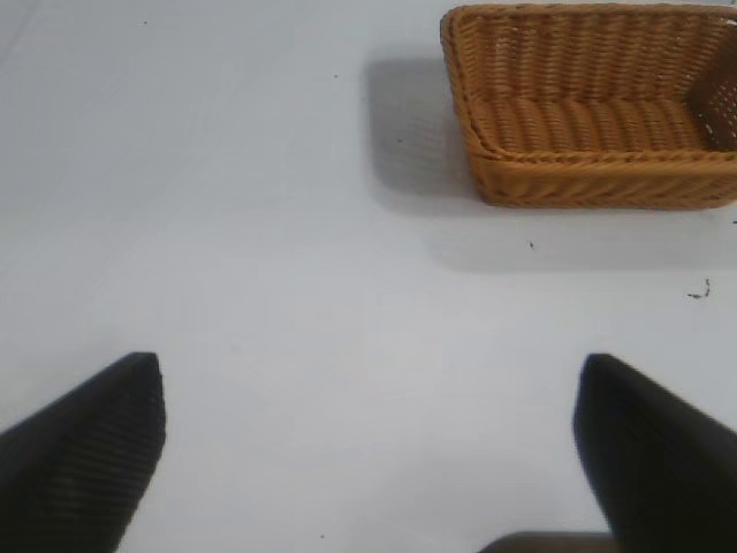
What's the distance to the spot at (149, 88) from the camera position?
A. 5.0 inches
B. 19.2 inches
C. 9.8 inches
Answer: B.
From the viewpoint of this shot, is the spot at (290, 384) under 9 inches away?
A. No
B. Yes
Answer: A.
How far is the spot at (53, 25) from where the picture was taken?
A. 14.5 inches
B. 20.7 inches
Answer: B.
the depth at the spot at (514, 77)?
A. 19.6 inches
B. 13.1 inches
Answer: A.
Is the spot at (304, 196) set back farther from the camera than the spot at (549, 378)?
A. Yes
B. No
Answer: A.
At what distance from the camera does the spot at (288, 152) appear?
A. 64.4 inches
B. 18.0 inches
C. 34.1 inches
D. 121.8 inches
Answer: B.
